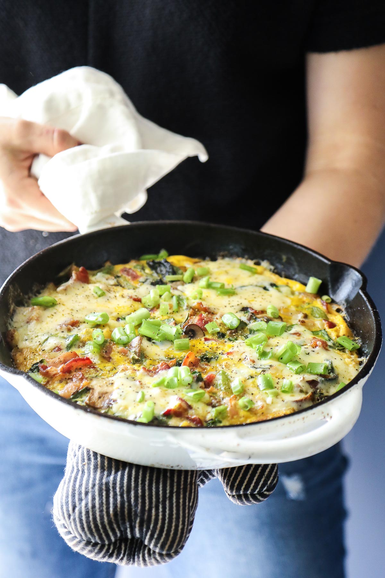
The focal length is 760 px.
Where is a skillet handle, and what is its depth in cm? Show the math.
Position in the image: (289, 443)
Opposite edges: (192, 455), (356, 417)
Size in pixels = √((356 - 192)² + (455 - 417)²) = 168 px
True size ≈ 11.0 cm
Depth = focal length × true size / size in pixels = 760 × 11.0 / 168 = 49.8 cm
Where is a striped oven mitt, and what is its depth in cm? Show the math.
Position in the image: (141, 504)
Opposite edges: (54, 515), (274, 487)
Size in pixels = √((274 - 54)² + (515 - 487)²) = 222 px
True size ≈ 15.7 cm
Depth = focal length × true size / size in pixels = 760 × 15.7 / 222 = 53.7 cm
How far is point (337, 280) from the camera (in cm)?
66.5
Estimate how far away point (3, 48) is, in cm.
75.0
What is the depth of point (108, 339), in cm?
60.6
